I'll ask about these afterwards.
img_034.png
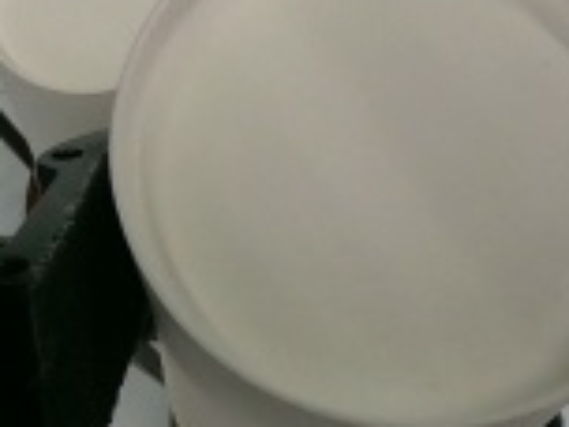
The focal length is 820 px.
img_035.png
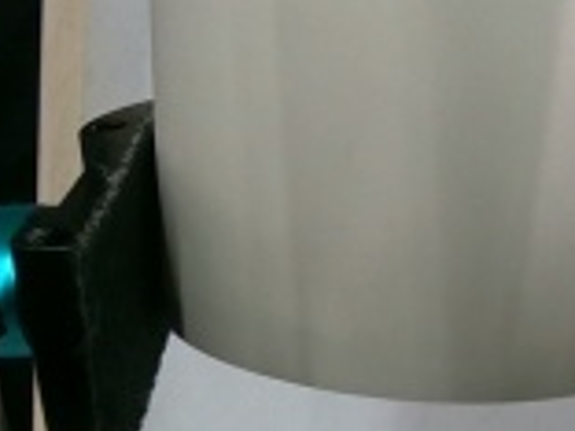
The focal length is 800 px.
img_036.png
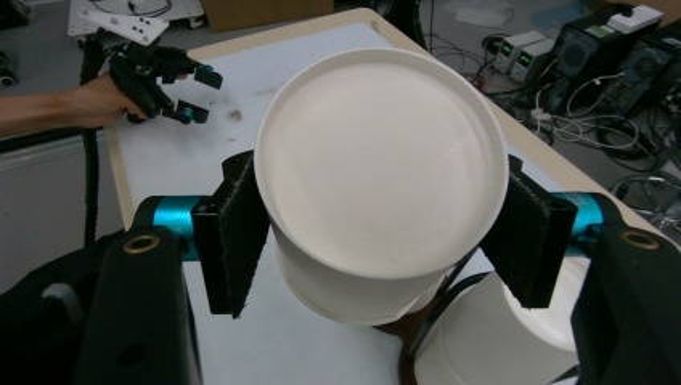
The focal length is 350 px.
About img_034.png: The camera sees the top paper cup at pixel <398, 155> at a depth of 9 centimetres.
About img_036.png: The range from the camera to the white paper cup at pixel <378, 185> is 9 centimetres.
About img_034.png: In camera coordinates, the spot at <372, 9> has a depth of 10 centimetres.
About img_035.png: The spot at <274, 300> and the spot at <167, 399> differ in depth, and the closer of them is the spot at <274, 300>.
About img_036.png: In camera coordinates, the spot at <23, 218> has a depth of 126 centimetres.
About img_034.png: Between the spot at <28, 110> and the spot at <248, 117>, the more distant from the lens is the spot at <28, 110>.
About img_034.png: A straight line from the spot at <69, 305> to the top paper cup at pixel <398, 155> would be 4 centimetres long.
